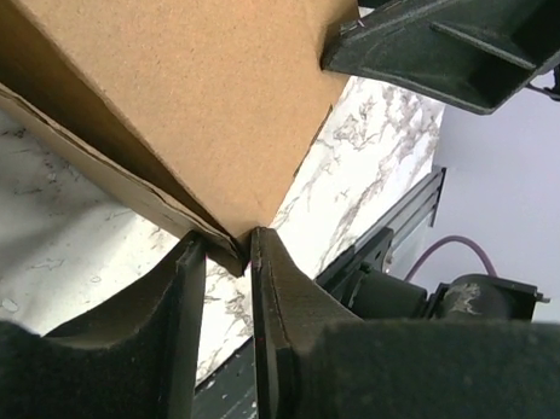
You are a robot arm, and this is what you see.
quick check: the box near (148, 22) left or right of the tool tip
left

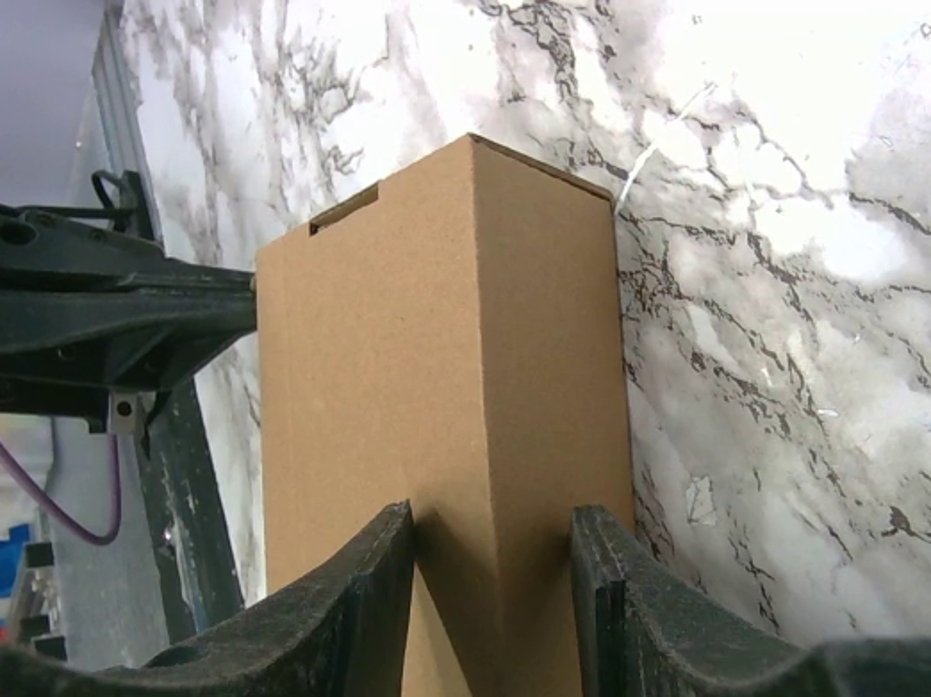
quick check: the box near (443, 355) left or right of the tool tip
left

